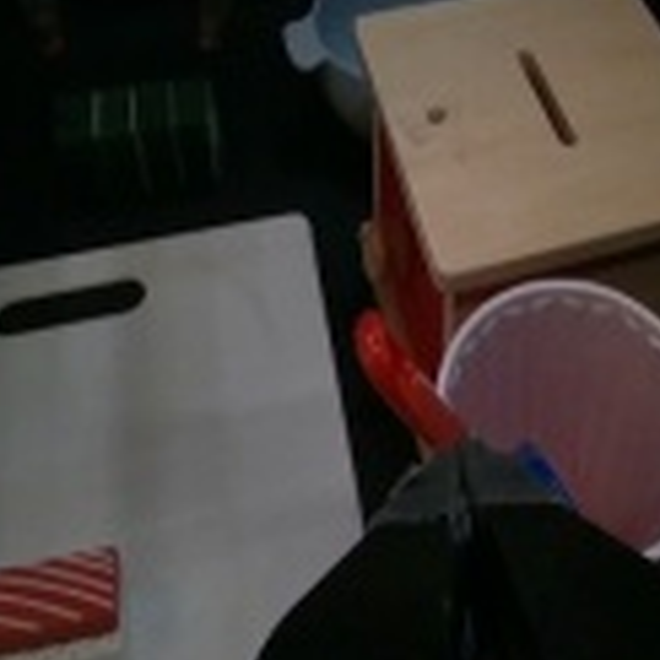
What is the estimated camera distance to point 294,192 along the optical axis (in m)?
0.493

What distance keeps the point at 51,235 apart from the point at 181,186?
7.2cm

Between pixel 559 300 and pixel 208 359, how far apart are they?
0.619ft

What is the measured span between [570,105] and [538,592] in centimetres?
28.2

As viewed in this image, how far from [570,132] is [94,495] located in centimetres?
23.3

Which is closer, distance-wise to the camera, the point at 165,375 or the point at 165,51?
the point at 165,375

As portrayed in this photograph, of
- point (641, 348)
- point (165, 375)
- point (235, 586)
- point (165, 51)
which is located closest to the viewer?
point (641, 348)

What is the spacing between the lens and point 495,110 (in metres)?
0.349

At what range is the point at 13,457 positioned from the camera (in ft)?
1.294

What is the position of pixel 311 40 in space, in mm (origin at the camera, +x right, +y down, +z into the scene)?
(-10, -121, 483)

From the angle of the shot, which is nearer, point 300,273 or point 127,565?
point 127,565

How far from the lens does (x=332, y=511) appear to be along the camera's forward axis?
36.6 centimetres

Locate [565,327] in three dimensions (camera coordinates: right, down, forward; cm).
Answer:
(8.4, -0.1, 29.9)

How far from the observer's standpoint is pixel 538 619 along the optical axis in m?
0.088

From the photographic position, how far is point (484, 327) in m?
0.291

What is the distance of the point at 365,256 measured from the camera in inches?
17.29

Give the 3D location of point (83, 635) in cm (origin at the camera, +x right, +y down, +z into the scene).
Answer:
(-9.0, 8.5, 32.0)

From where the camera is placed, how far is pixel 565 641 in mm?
83

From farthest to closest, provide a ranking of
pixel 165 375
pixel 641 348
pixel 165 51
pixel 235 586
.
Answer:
pixel 165 51, pixel 165 375, pixel 235 586, pixel 641 348

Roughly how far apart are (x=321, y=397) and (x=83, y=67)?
277 millimetres

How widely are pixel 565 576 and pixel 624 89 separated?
11.38 inches

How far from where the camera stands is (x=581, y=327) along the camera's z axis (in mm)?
297

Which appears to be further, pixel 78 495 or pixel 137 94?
pixel 137 94
